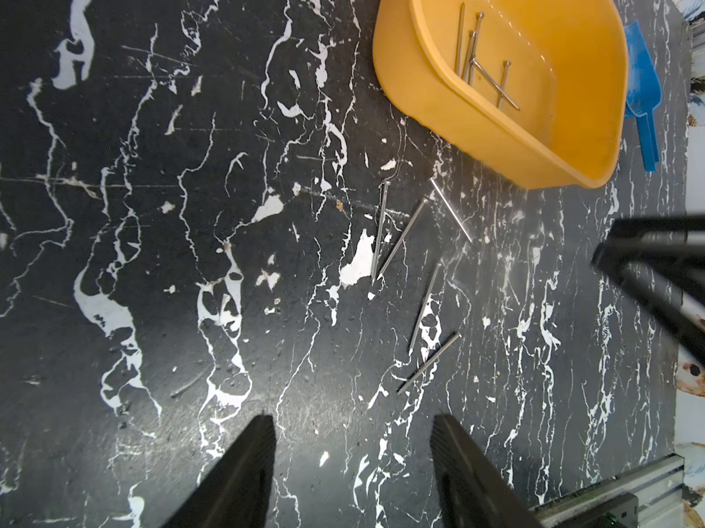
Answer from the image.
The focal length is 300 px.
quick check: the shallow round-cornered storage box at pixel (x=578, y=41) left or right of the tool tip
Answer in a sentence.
Pretty sure it's right.

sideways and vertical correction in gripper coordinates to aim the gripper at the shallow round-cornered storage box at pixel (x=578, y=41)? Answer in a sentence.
You'd move 8.5 inches to the right and 5.3 inches up.

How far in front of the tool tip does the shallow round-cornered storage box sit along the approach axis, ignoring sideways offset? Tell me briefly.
11.3 inches more.

